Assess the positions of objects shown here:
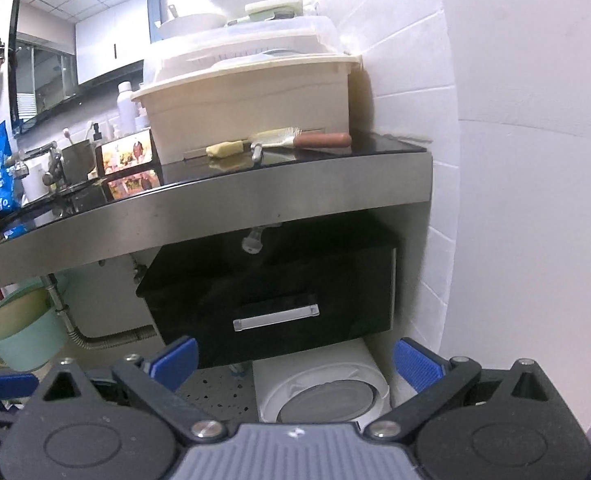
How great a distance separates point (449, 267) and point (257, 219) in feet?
0.71

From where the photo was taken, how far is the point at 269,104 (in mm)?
459

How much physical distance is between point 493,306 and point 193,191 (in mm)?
312

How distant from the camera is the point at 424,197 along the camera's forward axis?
1.089 feet

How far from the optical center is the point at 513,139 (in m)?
0.17

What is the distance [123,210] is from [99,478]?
1.018ft

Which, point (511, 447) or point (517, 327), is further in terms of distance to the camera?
point (517, 327)

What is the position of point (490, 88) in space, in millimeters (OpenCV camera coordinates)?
(149, -122, 178)

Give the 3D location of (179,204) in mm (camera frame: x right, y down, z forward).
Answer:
(-121, -39, 301)

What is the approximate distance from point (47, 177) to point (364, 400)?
98.3cm

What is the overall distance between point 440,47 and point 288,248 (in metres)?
0.36

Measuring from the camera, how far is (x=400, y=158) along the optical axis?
309 mm

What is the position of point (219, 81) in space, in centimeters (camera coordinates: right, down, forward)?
(-11.8, -25.1, 42.4)

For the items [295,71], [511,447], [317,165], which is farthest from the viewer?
[295,71]

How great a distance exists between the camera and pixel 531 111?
145mm

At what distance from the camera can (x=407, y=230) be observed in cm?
40.5

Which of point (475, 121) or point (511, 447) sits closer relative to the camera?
point (511, 447)

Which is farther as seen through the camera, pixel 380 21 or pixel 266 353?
pixel 266 353

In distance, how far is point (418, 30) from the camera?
9.65 inches

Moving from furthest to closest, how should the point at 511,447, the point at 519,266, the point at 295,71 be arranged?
the point at 295,71 > the point at 519,266 > the point at 511,447

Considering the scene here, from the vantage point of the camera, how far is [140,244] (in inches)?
12.38

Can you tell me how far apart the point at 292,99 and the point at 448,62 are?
287 mm

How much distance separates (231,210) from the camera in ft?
1.03
